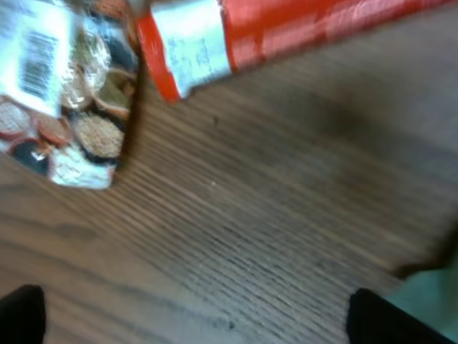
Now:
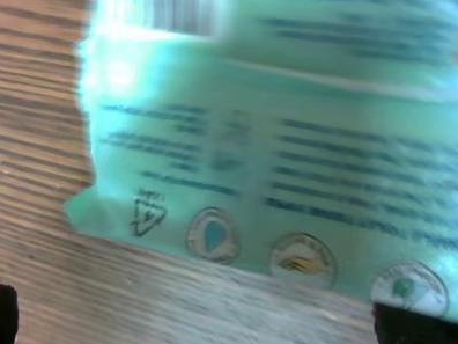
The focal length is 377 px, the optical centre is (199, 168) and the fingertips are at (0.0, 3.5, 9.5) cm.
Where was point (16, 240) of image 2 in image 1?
[310, 245]
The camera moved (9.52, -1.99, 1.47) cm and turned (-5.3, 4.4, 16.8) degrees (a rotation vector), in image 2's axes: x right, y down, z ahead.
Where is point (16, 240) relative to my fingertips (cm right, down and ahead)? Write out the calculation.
Match in image 1: (310, 245)
Lens distortion: small
Without the rotation = (310, 245) rotated by (5.3, -4.4, -16.8) degrees = (290, 179)
Shift in x = 290 - 16 = 274 px
Pixels from centre = 290 - 199 = 91 px
Depth = (focal length · move right - pixels from centre · move ahead) / shift = (377 · 9.52 - 91 · 1.47) / 274 = (3589.04 - 133.77) / 274 = 3455.27 / 274 = 12.6 cm
Right of the camera = (x - centre x) · depth / focal length = (16 - 199) · 12.6 / 377 = -6.1 cm
Down from the camera = (y - centre y) · depth / focal length = (240 - 168) · 12.6 / 377 = 2.4 cm
Offset = (right, down, depth) - fingertips = (-6.1, 2.4, 12.6) - (0.0, 3.5, 9.5) = (-6.1, -1.1, 3.1) cm
Is that point where the fingertips would close? no
